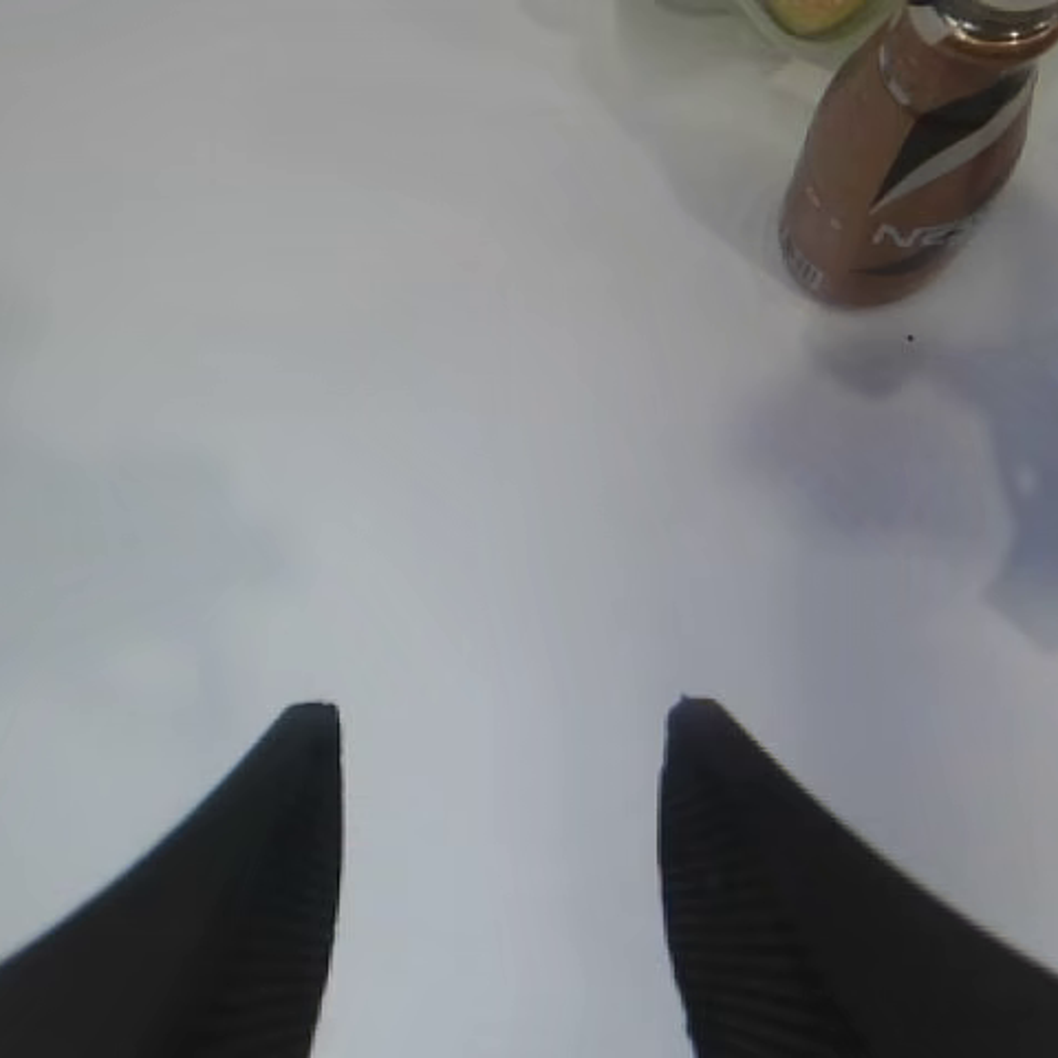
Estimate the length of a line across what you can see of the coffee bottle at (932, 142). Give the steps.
Real span ≈ 5.4 cm
Edge pixels: (823, 99), (1010, 173)
Span in the image = √((1010 - 823)² + (173 - 99)²) = 201 px
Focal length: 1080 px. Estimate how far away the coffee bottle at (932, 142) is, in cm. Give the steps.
Depth = focal length × real span / span in the image = 1080 × 5.4 / 201 = 29.0 cm
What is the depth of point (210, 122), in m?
0.420
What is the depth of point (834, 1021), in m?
0.069
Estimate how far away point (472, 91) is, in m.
0.411
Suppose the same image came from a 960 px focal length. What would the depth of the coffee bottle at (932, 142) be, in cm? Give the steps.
Depth = focal length × real span / span in the image = 960 × 5.4 / 201 = 25.8 cm
